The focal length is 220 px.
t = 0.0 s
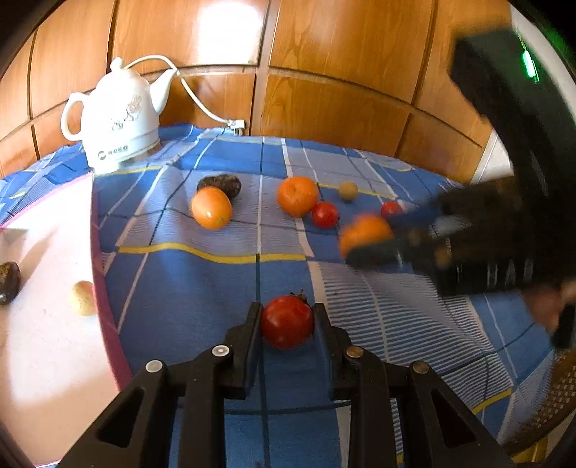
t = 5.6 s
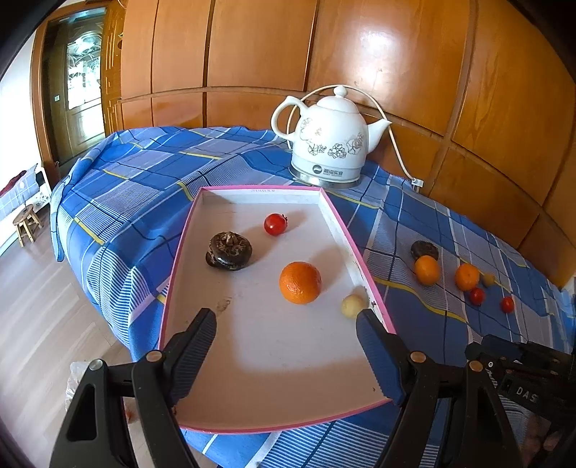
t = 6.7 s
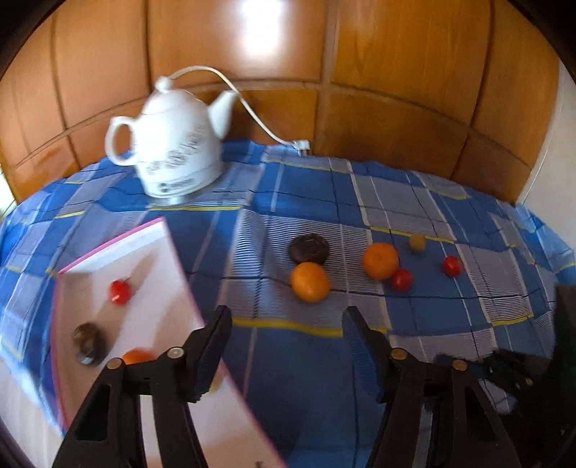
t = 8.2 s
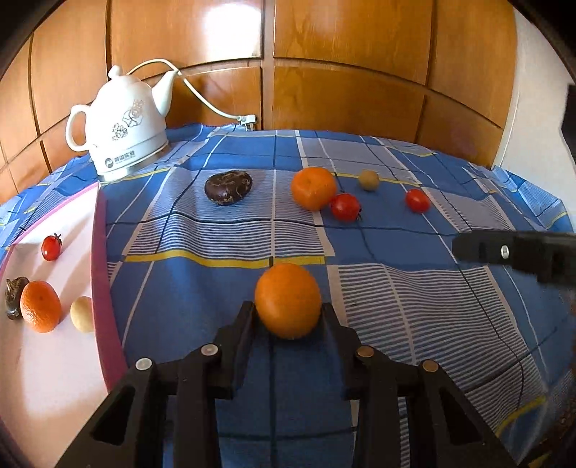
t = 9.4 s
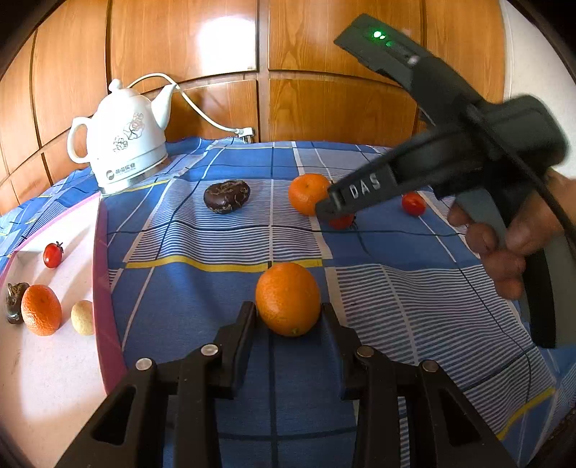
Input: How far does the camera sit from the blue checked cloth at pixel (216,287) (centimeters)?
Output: 13.7cm
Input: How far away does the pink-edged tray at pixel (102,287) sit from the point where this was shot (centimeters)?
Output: 11.1cm
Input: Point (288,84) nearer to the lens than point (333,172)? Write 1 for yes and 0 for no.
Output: 0
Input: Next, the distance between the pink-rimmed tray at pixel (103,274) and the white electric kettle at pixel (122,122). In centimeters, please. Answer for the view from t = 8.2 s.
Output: 24.8cm
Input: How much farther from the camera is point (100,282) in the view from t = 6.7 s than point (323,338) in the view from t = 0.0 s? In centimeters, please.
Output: 11.8cm
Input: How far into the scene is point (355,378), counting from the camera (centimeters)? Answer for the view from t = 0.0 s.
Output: 6.8cm
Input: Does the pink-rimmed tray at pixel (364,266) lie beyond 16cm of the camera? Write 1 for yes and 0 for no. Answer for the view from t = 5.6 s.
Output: 1
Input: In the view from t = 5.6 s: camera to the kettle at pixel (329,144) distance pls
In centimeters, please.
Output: 34.8cm
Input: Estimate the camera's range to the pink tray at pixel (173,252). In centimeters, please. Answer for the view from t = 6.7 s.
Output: 21.0cm
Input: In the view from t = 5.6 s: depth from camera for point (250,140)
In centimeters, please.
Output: 57.4cm
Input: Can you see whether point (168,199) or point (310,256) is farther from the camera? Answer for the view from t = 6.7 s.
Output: point (168,199)
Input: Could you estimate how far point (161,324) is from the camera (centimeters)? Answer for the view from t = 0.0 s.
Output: 11.4cm
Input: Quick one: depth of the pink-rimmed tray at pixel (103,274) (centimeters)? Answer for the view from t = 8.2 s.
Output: 12.2cm
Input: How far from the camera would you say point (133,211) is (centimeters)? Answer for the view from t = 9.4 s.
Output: 21.9cm
